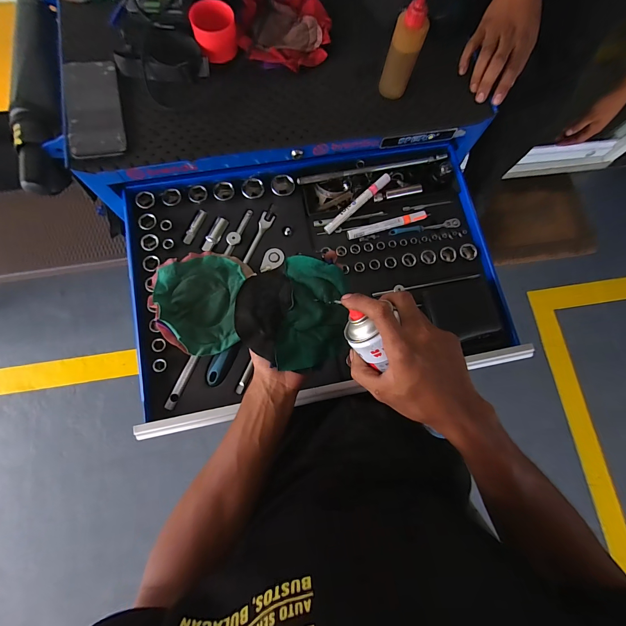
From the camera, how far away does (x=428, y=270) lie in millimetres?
549

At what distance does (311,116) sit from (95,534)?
1542 millimetres

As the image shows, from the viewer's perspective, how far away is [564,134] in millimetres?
867

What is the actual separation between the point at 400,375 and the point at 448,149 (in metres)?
0.48

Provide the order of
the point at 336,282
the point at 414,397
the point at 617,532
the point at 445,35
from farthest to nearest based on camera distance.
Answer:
the point at 617,532 > the point at 445,35 > the point at 336,282 > the point at 414,397

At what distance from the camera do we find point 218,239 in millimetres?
546

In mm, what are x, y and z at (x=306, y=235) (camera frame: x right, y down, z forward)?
(-12, -134, 553)

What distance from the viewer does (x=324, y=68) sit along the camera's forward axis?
53.2cm

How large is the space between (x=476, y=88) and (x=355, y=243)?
325mm

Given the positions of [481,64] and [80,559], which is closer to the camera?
[481,64]

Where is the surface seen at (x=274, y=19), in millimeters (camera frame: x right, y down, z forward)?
(-63, -478, 519)

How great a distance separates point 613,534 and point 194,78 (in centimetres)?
218.8

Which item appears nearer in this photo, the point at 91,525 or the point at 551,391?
the point at 91,525

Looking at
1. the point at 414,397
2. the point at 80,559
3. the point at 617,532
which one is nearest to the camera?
the point at 414,397

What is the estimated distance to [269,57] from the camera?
515 millimetres

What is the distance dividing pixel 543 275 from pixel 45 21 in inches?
79.70

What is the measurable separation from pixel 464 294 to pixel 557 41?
740 mm

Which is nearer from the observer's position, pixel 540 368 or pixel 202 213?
pixel 202 213

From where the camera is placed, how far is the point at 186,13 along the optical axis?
499 millimetres

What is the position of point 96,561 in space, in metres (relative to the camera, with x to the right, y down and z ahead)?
(-0.784, 0.901, 1.155)

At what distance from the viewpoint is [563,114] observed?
84.7cm

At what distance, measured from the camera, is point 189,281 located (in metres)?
0.50

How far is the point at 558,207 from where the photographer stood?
1531mm
